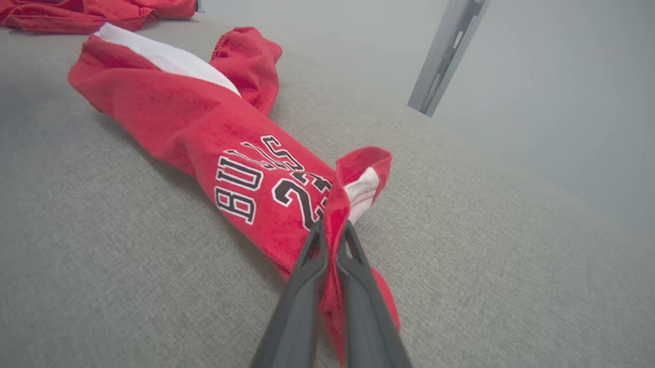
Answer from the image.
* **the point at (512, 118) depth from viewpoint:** 51.8 cm.
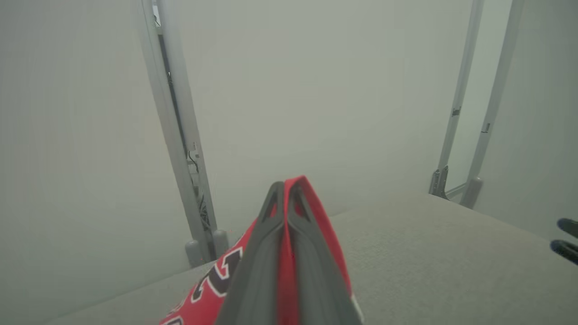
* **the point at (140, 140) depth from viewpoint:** 47.2 cm.
